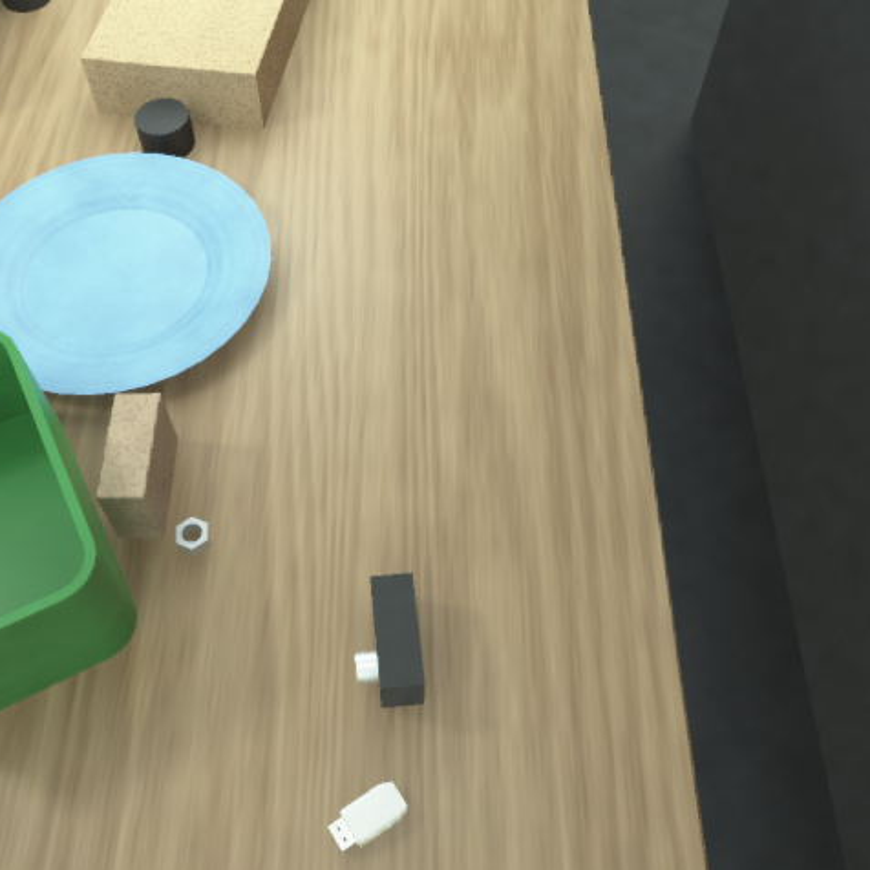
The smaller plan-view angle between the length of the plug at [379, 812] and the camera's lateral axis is 35 deg.
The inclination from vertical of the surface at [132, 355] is 73 deg.
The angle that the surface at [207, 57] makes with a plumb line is 90 deg.
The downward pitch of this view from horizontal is 58 deg.
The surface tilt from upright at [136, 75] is 0 deg.
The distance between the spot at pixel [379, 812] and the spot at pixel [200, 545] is 18.8 centimeters.
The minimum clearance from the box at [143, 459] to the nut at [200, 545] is 0.9 centimeters.
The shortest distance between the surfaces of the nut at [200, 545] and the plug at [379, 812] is 17.5 centimeters.
